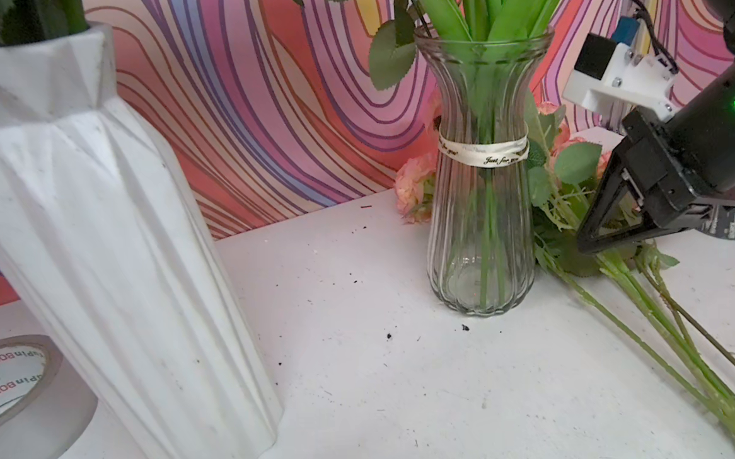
How big is the depth gap between the spot at (4,387) and the spot at (682,351)? Reply in plain English.
Answer: The gap is 9.0 cm.
In this picture, how far from the camera is the spot at (620,388)? Reply in plain English.
Answer: It's 28.4 cm away.
What's the distance to the spot at (200,451) from the camera position? Reply in plain English.
Answer: Roughly 26.7 cm.
Find the depth of the spot at (178,208). Reply in plain English.
Answer: 22.4 cm or so.
Which has more distance from the camera: the spot at (216,116) or the spot at (65,45)? Reply in plain English.
Answer: The spot at (216,116) is further.
Any idea how far the spot at (216,116) is from the spot at (178,208)? Reply in plain English.
Answer: Estimated: 34.2 cm.
Tell me the distance between the spot at (4,387) and the spot at (65,45). Reply in plain English.
Answer: Close to 30.9 cm.
What's the length of the vector from the spot at (620,388) to the spot at (682,351)? Reply in plain English.
Answer: ~6.1 cm
